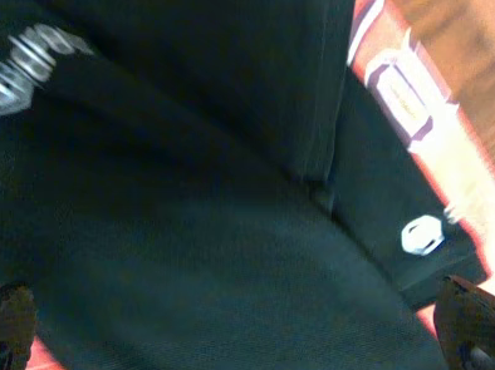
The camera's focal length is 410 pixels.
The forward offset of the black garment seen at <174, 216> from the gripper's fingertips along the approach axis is 7 centimetres.
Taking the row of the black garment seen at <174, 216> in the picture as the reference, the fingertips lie below it.
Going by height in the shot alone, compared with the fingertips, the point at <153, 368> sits lower.
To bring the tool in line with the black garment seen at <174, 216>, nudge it left.
